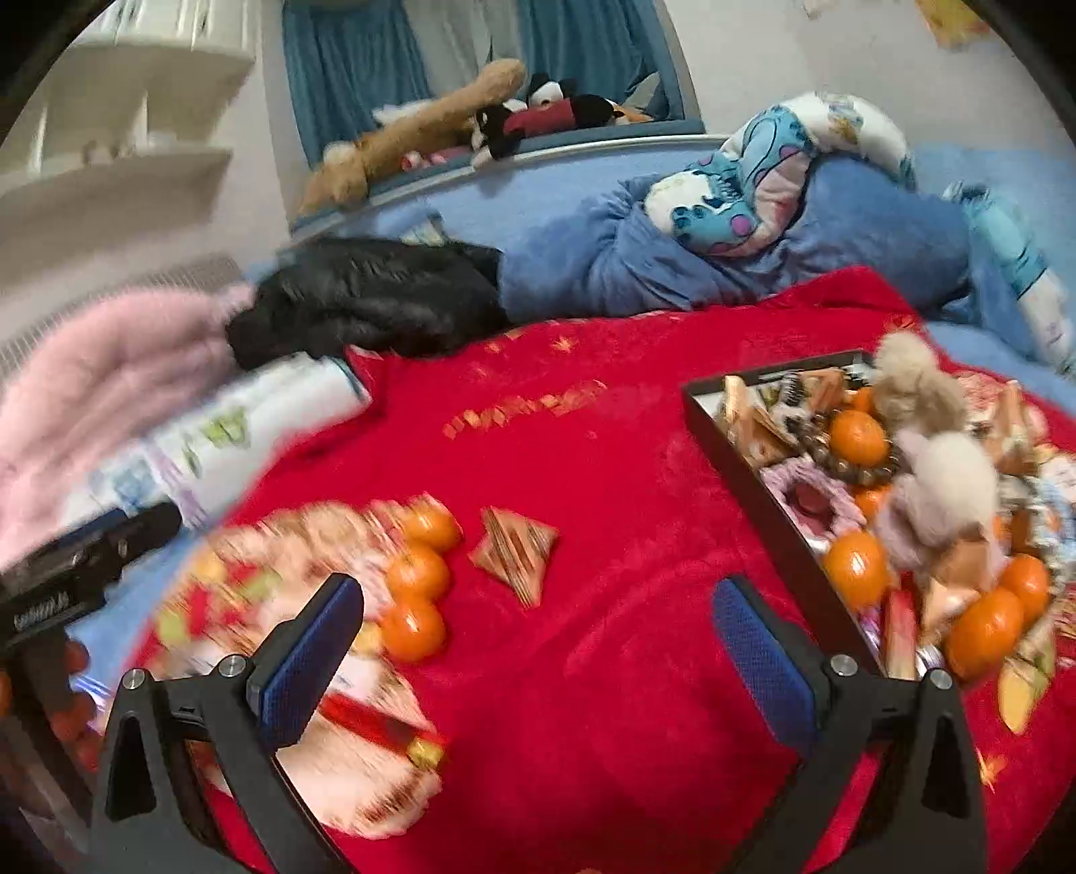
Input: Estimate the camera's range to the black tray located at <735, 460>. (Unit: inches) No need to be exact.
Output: 10 in
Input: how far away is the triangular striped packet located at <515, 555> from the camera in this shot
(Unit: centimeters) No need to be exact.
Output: 23 cm
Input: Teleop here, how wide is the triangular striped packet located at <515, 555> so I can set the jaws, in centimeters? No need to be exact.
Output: 4 cm
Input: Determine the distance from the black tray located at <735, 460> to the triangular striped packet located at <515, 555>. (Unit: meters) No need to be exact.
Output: 0.15 m
